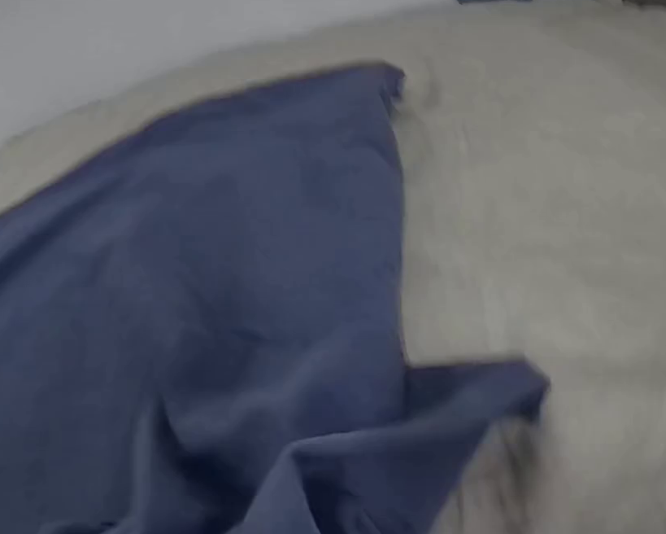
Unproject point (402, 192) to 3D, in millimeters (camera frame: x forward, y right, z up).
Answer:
(252, 38, 42)

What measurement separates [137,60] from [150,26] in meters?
0.093

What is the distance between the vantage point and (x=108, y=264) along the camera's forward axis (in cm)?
27.3

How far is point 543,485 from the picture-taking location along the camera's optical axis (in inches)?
4.74

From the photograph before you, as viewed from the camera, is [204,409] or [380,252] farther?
[380,252]

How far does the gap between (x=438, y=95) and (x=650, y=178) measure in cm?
19.5

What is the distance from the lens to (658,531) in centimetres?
9.9

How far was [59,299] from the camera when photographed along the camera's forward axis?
266 mm

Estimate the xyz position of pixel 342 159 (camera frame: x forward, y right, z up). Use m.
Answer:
(0.287, 0.006, 0.068)

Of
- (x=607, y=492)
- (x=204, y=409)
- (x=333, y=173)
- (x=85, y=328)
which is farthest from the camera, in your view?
(x=333, y=173)

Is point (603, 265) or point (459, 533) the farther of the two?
point (603, 265)

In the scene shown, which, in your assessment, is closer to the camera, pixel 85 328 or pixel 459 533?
pixel 459 533

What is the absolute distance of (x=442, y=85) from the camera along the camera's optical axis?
1.312 ft

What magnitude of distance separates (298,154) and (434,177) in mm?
91

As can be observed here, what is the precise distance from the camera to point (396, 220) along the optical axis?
23.4 cm

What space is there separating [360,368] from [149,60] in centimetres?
114.9

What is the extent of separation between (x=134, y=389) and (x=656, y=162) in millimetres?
326

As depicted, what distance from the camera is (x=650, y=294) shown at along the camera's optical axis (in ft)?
0.558

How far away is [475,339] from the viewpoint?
6.77 inches

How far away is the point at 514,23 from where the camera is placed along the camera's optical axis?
23.94 inches

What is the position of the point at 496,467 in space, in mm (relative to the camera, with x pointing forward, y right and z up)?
(129, 52, -61)

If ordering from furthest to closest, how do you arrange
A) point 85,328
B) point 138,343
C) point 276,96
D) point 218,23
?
point 218,23
point 276,96
point 85,328
point 138,343

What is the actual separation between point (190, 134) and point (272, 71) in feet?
0.906
